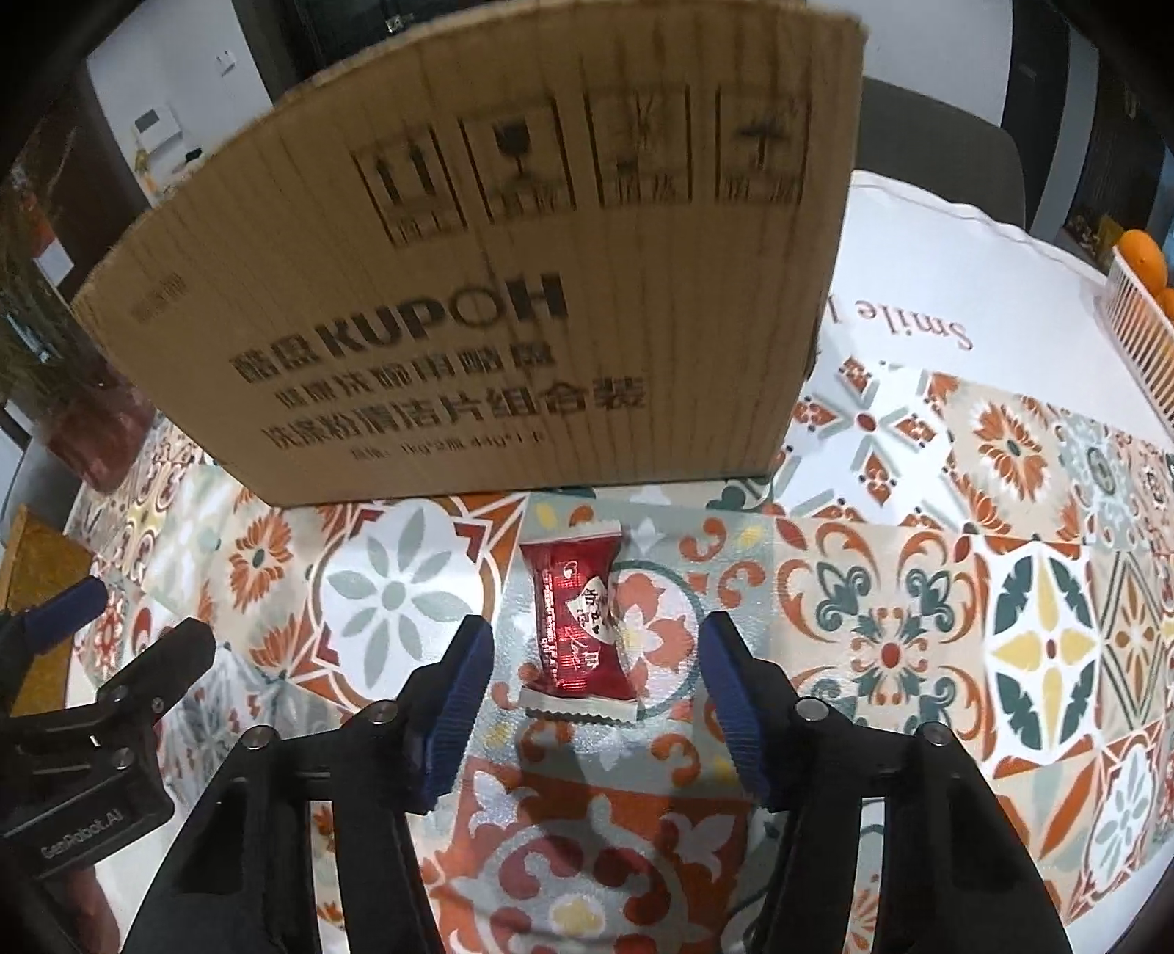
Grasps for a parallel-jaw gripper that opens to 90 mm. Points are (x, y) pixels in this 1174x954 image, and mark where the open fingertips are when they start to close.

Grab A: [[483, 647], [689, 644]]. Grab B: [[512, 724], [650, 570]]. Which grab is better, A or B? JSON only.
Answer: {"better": "A", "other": "slips"}

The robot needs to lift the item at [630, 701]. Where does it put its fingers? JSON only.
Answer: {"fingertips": [[508, 628], [649, 617]]}

